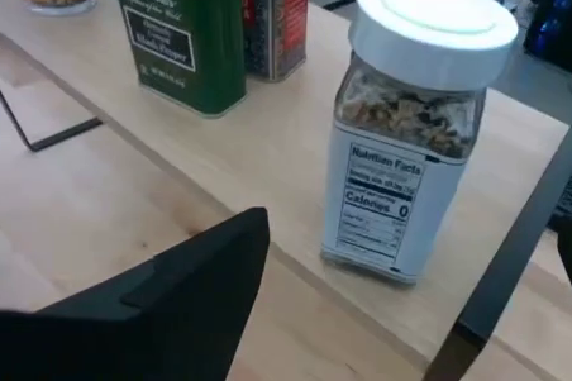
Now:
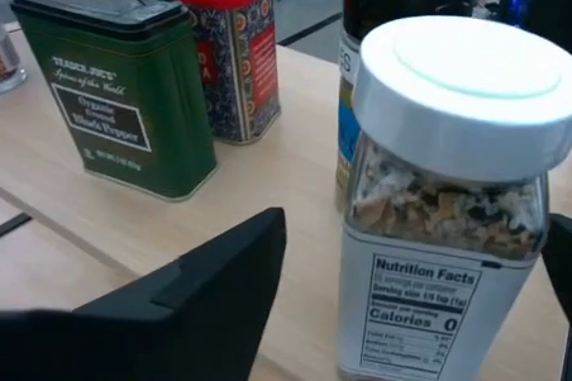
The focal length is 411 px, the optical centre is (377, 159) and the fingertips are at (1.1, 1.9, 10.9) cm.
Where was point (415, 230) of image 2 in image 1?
[381, 126]
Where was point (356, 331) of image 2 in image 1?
[335, 212]
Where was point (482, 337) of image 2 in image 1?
[428, 226]
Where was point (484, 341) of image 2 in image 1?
[429, 231]
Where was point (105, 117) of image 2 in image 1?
[163, 38]
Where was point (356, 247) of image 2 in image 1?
[339, 136]
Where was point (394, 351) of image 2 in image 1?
[362, 233]
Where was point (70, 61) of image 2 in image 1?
out of view
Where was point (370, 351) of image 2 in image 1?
[344, 232]
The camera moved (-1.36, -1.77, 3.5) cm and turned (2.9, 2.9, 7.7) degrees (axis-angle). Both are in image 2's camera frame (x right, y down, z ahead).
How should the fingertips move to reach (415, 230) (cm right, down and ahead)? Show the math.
Match in image 1: (381, 126)
Lens distortion: small
With the camera's turn undone = (381, 126) rotated by (-2.9, -2.9, -7.7) degrees = (357, 148)
Shift in y = 148 - 230 = -82 px
Pixels from centre = 148 - 159 = -11 px
Depth = (focal length · move down - pixels from centre · move ahead) / shift = (411 · (-1.77) - (-11) · 3.5) / (-82) = (-727.47 - (-38.5)) / (-82) = -688.97 / (-82) = 8.4 cm
Right of the camera = (x - centre x) · depth / focal length = (415 - 377) · 8.4 / 411 = 0.8 cm
Down from the camera = (y - centre y) · depth / focal length = (230 - 159) · 8.4 / 411 = 1.5 cm
From the fingertips = (right, down, depth) - fingertips = (0.8, 1.5, 8.4) - (1.1, 1.9, 10.9) = (-0.3, -0.4, -2.5) cm
Is that point where the fingertips would close? maybe
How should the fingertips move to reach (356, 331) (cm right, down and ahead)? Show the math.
Match in image 1: (335, 212)
Lens distortion: small
With the camera's turn undone = (335, 212) rotated by (-2.9, -2.9, -7.7) degrees = (322, 240)
Shift in y = 240 - 331 = -91 px
Pixels from centre = 240 - 159 = 81 px
Depth = (focal length · move down - pixels from centre · move ahead) / shift = (411 · (-1.77) - 81 · 3.5) / (-91) = (-727.47 - 283.5) / (-91) = -1010.97 / (-91) = 11.1 cm
Right of the camera = (x - centre x) · depth / focal length = (356 - 377) · 11.1 / 411 = -0.6 cm
Down from the camera = (y - centre y) · depth / focal length = (331 - 159) · 11.1 / 411 = 4.6 cm
From the fingertips = (right, down, depth) - fingertips = (-0.6, 4.6, 11.1) - (1.1, 1.9, 10.9) = (-1.7, 2.7, 0.2) cm
Is that point where the fingertips would close? no
